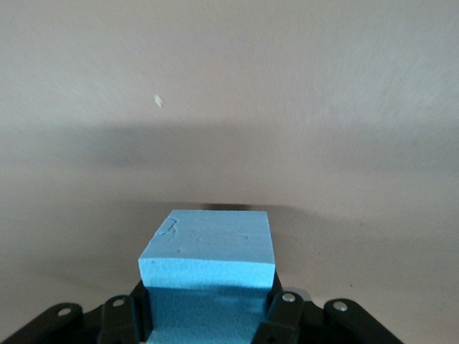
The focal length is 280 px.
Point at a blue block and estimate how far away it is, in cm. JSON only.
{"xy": [208, 266], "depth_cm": 12.3}
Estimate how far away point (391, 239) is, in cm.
19.1
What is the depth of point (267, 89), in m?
0.182
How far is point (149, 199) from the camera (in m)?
0.207
